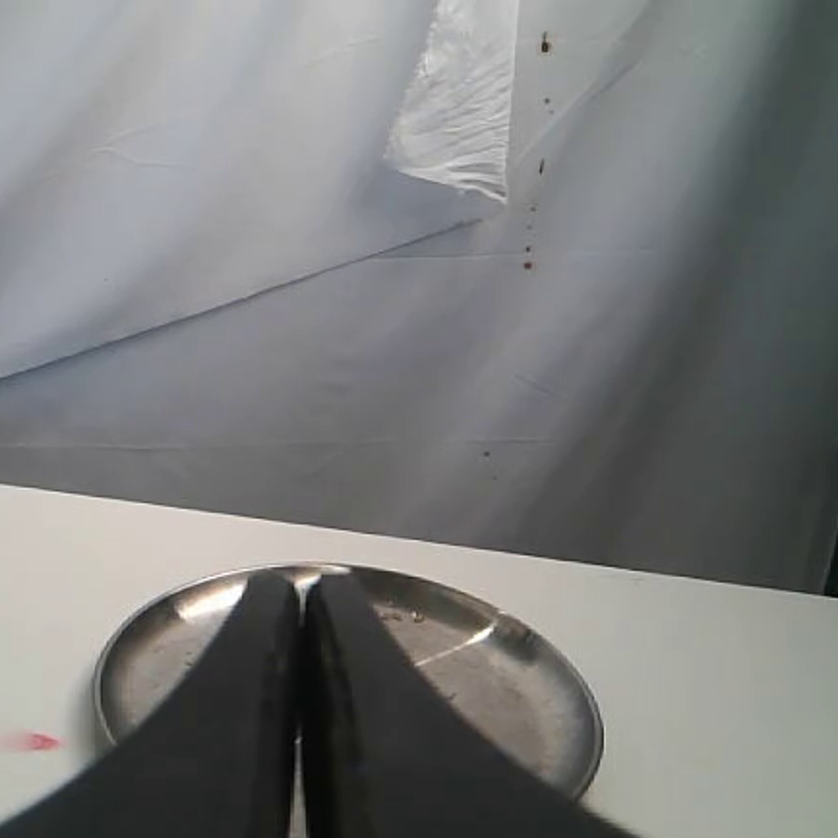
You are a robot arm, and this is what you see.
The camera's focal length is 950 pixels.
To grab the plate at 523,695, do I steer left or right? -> right
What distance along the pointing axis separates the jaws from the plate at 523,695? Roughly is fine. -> around 0.34 meters
